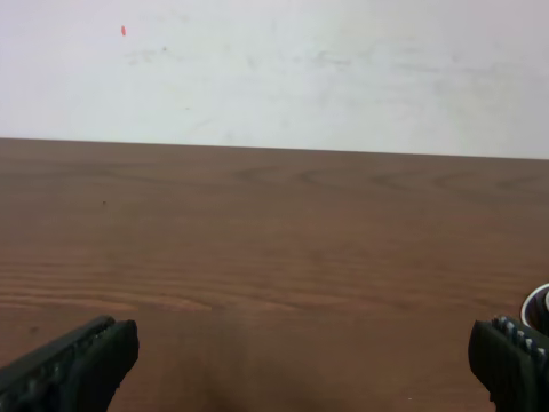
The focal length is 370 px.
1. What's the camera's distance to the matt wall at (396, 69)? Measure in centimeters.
55.2 centimeters.
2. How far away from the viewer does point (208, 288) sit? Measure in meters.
Its depth is about 0.345 meters.
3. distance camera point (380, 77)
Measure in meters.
Its depth is about 0.559 meters.
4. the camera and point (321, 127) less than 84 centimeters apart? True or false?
True
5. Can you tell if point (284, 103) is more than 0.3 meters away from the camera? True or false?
True
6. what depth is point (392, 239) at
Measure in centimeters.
Its depth is about 41.5 centimeters.
